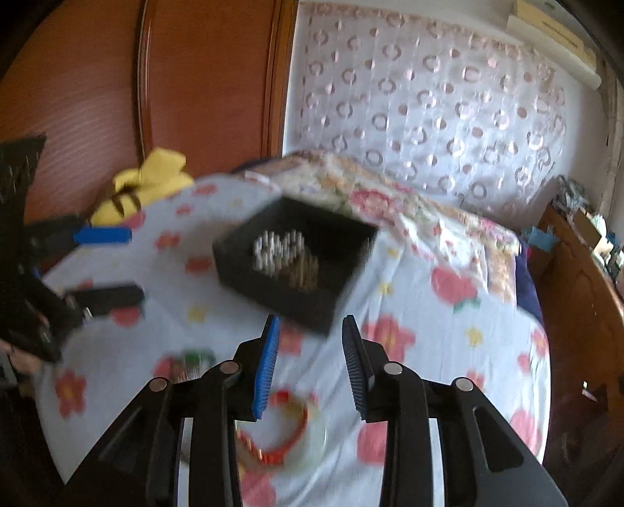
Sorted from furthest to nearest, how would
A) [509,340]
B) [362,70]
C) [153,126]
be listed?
[362,70]
[153,126]
[509,340]

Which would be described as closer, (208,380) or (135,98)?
(208,380)

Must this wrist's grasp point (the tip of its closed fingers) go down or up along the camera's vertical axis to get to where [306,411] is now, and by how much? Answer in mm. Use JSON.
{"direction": "down", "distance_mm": 78}

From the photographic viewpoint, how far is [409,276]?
285mm

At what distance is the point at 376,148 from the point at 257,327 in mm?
1972

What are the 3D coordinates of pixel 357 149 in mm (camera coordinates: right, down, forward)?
(403, -976, 1881)

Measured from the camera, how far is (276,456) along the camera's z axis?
0.129 meters

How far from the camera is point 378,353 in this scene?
86 mm

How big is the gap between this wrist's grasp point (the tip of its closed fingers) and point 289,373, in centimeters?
7.8

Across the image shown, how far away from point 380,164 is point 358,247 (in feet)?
6.108

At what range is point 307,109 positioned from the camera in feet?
6.072

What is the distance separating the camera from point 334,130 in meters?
1.870

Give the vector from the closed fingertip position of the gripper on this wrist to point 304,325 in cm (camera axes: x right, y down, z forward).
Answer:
(-0.7, 1.9, 8.1)

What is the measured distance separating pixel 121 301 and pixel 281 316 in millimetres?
144

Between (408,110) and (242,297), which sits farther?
(408,110)

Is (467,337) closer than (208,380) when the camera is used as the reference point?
No

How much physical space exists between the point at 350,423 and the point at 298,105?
7.614ft

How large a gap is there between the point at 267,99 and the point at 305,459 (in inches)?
54.01

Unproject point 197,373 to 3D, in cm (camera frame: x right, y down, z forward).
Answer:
(-9.4, 9.1, 16.8)

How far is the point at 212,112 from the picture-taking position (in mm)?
817

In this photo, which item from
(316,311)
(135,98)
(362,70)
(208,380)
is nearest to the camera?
(208,380)

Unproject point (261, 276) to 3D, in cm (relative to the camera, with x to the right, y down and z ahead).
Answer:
(-4.1, 1.1, 19.6)

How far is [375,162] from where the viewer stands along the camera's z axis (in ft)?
6.143

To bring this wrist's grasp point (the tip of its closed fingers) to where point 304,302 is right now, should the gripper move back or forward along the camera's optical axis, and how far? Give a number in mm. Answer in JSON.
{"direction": "forward", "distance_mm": 60}

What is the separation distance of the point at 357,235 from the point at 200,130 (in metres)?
0.910

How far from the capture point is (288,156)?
1262mm

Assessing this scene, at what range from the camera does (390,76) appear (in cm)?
136.5
